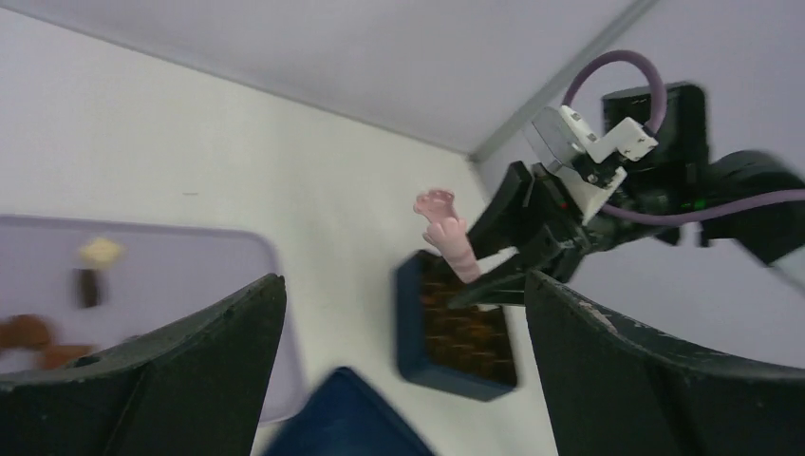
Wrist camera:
From the camera's view, does the blue lid seen at <347, 423> sit to the right or to the left of the lavender tray seen at <182, 266>?
right
is the blue lid seen at <347, 423> down or up from the lavender tray seen at <182, 266> in the frame
down
Moving 2 cm along the pointing direction, do the gripper's fingertips overshoot the blue lid seen at <347, 423>?
nope
Moving forward 30 cm, would the gripper's fingertips stop short of the lavender tray seen at <182, 266>?
nope
